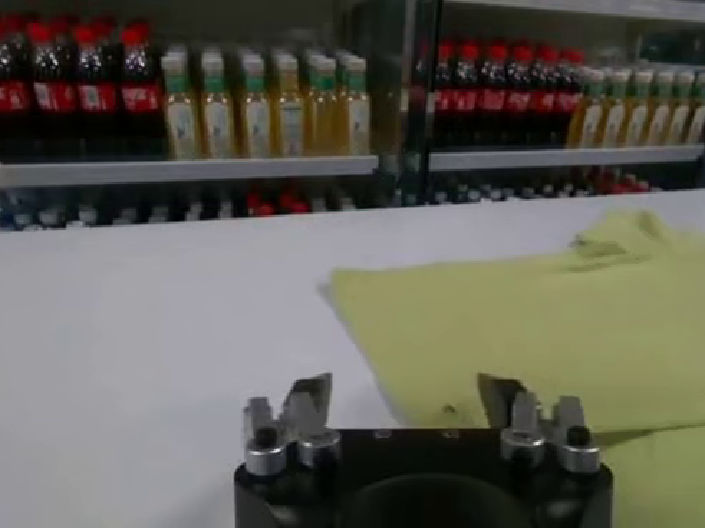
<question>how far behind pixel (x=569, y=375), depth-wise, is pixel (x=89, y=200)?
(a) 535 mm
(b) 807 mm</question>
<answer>b</answer>
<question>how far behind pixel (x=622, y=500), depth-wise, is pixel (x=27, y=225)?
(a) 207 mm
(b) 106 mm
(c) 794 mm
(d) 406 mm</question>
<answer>c</answer>
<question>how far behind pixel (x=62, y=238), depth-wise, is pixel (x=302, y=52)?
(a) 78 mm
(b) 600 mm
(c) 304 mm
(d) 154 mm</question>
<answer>b</answer>
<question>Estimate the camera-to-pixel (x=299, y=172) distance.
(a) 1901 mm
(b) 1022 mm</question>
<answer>b</answer>
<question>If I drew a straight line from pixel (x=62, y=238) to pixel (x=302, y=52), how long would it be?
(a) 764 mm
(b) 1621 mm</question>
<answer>a</answer>
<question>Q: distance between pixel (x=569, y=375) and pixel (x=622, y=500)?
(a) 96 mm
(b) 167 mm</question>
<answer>a</answer>
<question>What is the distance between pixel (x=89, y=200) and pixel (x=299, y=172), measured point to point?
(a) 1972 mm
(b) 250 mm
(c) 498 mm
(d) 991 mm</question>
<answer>c</answer>
